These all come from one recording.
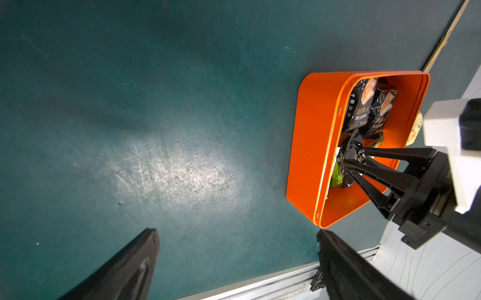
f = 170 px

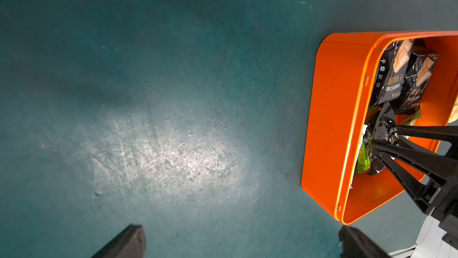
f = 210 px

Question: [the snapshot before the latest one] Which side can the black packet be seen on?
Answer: Right

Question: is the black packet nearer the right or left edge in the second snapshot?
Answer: Right

